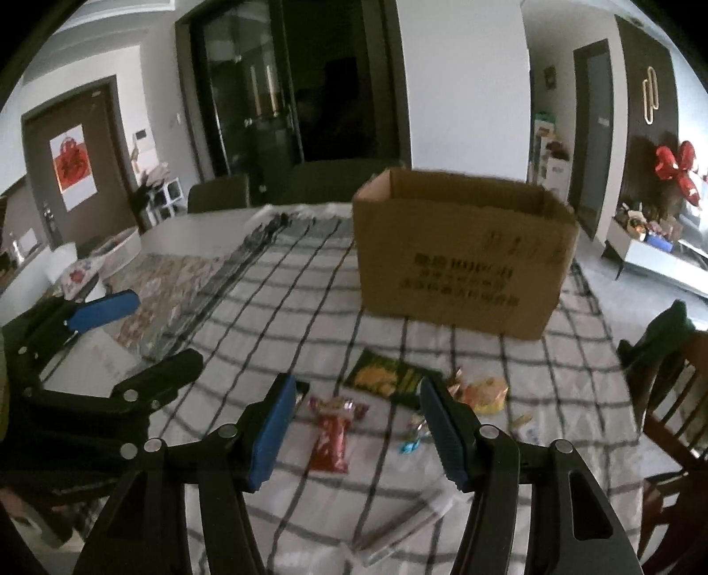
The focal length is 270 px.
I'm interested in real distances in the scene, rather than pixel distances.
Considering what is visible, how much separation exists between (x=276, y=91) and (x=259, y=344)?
5.415ft

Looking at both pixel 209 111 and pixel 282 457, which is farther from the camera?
pixel 209 111

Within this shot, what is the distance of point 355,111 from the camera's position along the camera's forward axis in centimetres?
128.1

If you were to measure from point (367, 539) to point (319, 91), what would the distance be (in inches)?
70.51

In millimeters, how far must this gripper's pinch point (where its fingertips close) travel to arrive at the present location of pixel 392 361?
151

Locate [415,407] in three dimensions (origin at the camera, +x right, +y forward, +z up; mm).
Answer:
(53, 237, -95)

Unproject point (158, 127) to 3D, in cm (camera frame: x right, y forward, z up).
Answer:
(-163.1, 141.3, 144.5)

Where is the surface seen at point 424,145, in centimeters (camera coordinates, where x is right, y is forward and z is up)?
(32.3, 113.8, 77.2)

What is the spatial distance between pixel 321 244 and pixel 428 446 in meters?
0.411

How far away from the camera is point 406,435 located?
0.219m

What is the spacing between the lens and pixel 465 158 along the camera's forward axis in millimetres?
1112

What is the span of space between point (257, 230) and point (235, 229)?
92mm

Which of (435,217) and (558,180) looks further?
(558,180)

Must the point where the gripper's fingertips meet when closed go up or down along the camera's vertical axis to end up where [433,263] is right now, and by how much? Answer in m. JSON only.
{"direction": "up", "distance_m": 0.078}

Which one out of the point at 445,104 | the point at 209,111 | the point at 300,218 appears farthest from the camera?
the point at 209,111

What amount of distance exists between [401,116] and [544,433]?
1.351 m

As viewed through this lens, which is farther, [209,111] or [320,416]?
[209,111]

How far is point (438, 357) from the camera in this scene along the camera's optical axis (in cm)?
28.3

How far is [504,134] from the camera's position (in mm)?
962

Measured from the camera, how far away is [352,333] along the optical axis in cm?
32.4

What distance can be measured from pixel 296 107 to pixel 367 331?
1.585 m

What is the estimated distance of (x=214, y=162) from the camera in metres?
1.637

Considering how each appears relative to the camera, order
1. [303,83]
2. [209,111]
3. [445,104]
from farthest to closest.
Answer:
1. [209,111]
2. [303,83]
3. [445,104]

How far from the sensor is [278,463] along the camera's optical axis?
0.207 m

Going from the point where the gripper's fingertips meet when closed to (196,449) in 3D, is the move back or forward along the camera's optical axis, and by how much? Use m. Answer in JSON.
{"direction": "back", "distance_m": 0.062}

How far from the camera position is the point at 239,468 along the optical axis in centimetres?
6.3

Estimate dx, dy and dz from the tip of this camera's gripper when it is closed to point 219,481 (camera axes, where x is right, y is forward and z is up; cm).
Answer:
(-3.8, -7.5, -1.0)
